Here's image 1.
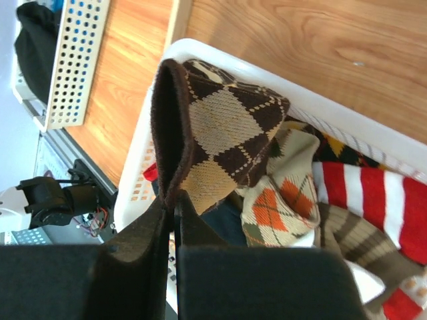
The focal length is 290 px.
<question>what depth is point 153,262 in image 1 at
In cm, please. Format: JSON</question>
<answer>{"estimate_cm": 6.1}</answer>
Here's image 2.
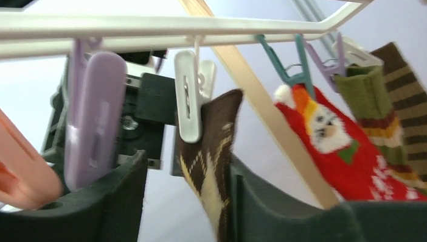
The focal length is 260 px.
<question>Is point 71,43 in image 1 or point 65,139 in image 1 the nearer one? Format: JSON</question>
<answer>{"estimate": "point 71,43 in image 1"}</answer>
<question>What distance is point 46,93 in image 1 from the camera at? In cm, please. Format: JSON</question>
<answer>{"estimate_cm": 54.6}</answer>
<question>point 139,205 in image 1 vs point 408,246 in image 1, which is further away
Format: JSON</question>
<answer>{"estimate": "point 139,205 in image 1"}</answer>
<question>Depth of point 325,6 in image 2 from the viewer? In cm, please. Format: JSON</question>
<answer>{"estimate_cm": 68.6}</answer>
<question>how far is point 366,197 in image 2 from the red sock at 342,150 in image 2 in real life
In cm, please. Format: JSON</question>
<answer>{"estimate_cm": 4.2}</answer>
